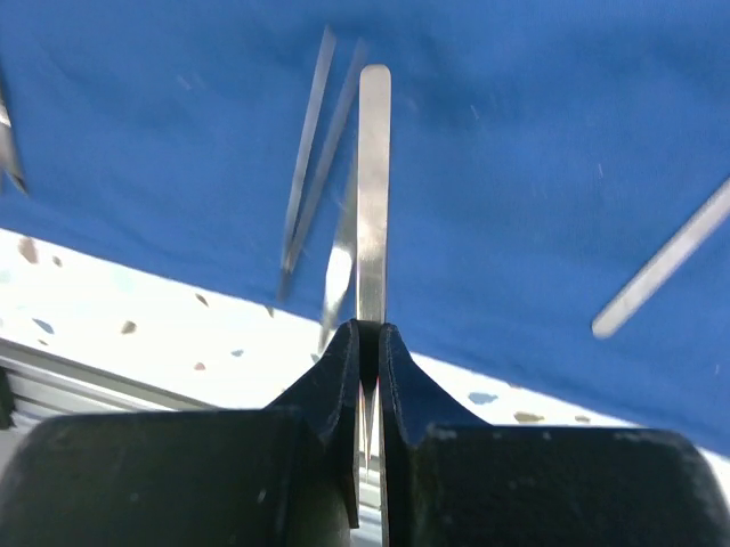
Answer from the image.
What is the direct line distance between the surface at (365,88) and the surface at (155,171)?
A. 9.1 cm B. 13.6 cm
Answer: B.
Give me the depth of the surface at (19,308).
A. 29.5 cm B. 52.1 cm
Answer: A.
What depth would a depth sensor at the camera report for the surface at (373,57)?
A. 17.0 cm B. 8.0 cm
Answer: A.
